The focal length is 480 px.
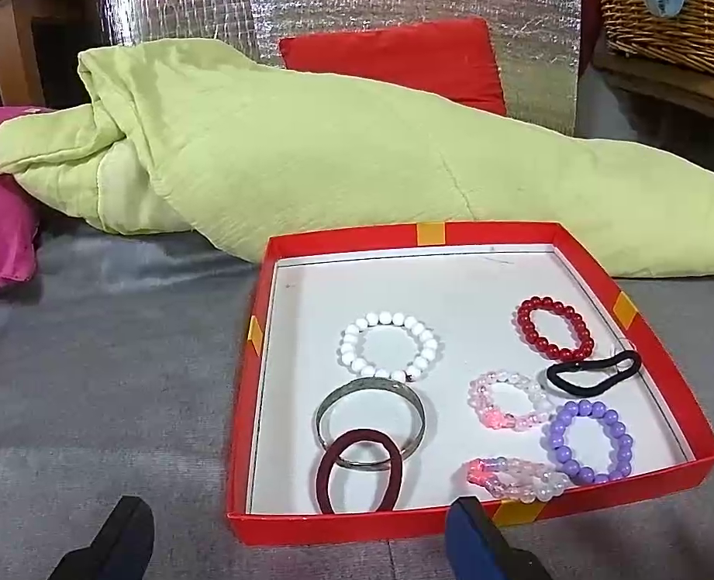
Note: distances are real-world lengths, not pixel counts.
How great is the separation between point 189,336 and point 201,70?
29.8cm

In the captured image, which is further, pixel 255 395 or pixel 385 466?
pixel 255 395

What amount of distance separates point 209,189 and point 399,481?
27.5 cm

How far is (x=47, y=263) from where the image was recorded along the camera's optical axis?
1.431 ft

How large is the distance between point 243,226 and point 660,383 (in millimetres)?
341

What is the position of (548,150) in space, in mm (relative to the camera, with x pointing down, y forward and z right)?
(-141, 427, 187)

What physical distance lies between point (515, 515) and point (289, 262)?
28.4cm

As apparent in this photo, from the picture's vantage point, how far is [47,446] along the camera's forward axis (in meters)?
0.242

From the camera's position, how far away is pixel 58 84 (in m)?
0.745

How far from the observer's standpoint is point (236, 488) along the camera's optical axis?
8.15 inches

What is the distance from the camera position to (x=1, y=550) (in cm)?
17.3

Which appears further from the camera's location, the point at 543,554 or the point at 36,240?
the point at 36,240

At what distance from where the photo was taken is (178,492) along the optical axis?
220 mm

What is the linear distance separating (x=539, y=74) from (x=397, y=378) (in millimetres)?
882

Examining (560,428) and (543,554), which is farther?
(560,428)

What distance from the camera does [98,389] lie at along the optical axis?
29.3cm

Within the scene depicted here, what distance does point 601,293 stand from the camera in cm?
34.4

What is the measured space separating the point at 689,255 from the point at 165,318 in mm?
517

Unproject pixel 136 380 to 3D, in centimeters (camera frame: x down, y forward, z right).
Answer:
(5.9, 30.1, -15.2)

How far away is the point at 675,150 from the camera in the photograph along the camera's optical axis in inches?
36.83

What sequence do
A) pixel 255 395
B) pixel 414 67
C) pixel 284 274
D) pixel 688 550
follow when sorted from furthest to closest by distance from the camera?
pixel 414 67 → pixel 284 274 → pixel 255 395 → pixel 688 550

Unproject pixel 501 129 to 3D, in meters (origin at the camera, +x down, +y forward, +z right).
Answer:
(-0.158, 0.429, 0.141)

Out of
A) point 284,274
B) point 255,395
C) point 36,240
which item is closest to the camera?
point 255,395
